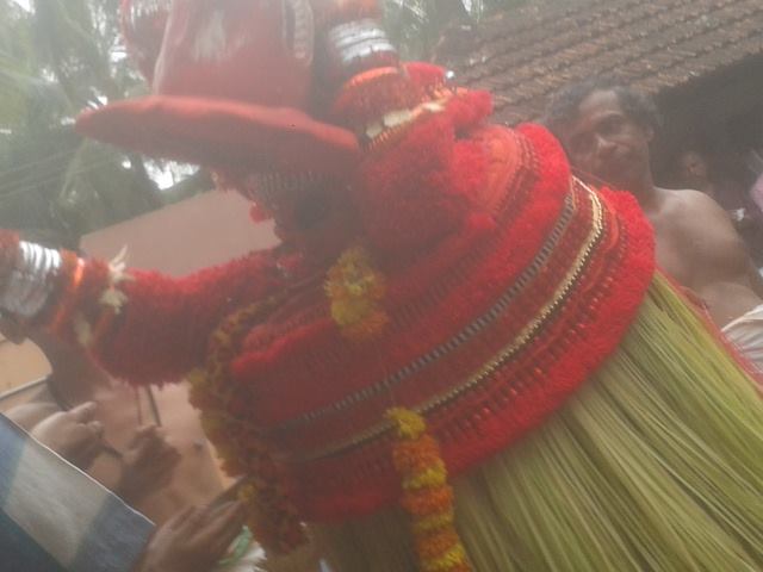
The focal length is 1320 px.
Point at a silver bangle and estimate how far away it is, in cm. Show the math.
Pixel: (358, 49)
Edge pixels: (328, 55), (391, 43)
Span in pixels = sqrt((391 - 328)^2 + (55 - 43)^2) = 64 px
Actual span ≈ 9.0 cm
Depth = focal length * actual span / span in pixels = 1320 * 9.0 / 64 = 185.6 cm
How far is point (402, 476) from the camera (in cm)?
186.9
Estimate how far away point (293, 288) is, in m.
1.989
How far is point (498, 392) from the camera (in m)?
1.883
